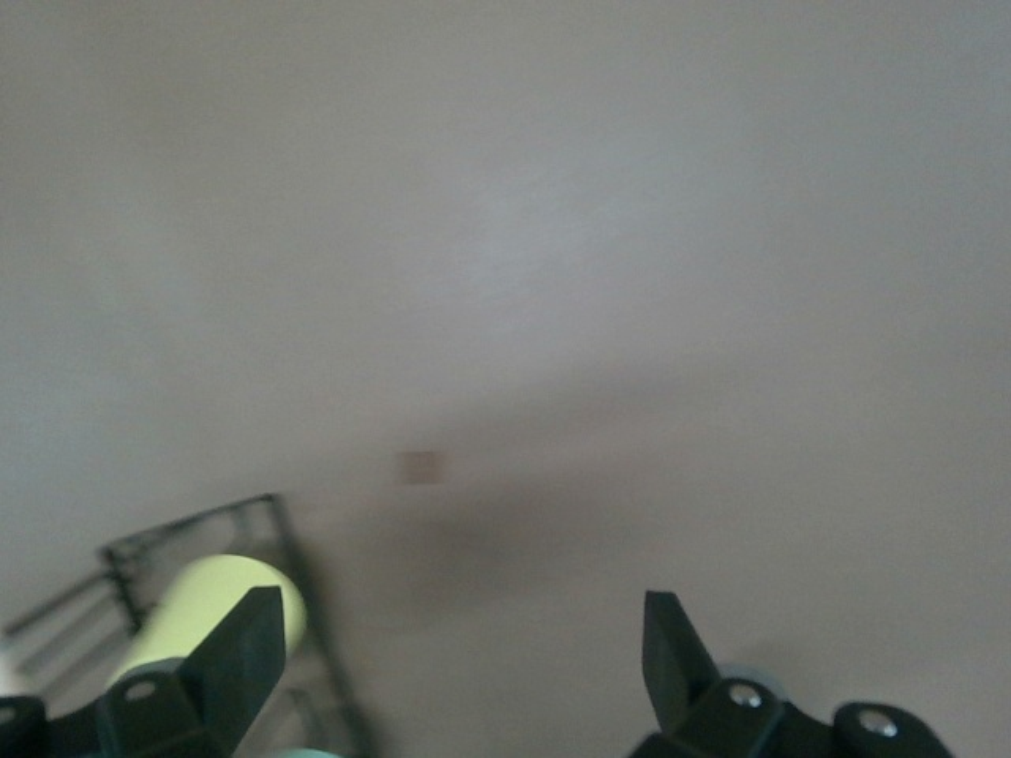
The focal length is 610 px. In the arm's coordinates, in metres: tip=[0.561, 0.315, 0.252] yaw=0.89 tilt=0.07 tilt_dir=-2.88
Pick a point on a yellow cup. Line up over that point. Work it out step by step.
Yellow cup: at (198, 607)
Where the gripper would land: (511, 440)
Offset right in the image ≈ -0.149 m
Offset up in the image ≈ -0.060 m
Image right, in the arm's axes = (cos(yaw), sin(yaw)) = (cos(0.89), sin(0.89)) = (0.629, 0.777)
Image up, in the arm's axes = (-sin(yaw), cos(yaw)) = (-0.777, 0.629)
Move = offset right × image right + offset up × image up = -0.149 × (0.629, 0.777) + (-0.060) × (-0.777, 0.629) = (-0.047, -0.154) m
New position = tip + move = (0.561, 0.315) + (-0.047, -0.154) = (0.514, 0.161) m
Distance to move = √((-0.047)² + (-0.154)²) = 0.161 m
Lined up already (within 0.02 m)? 0.161 ≥ 0.02, so no
